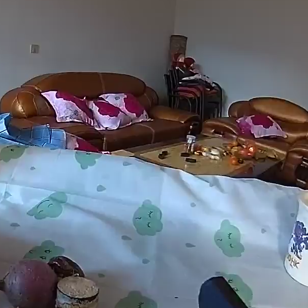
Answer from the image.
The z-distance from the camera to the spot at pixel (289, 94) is 12.9 ft.
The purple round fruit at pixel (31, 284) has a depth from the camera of 0.7 ft.
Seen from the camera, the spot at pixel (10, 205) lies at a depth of 1.4 ft.
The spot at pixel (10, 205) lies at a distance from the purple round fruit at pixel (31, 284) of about 0.8 ft.
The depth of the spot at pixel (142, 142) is 9.4 ft.
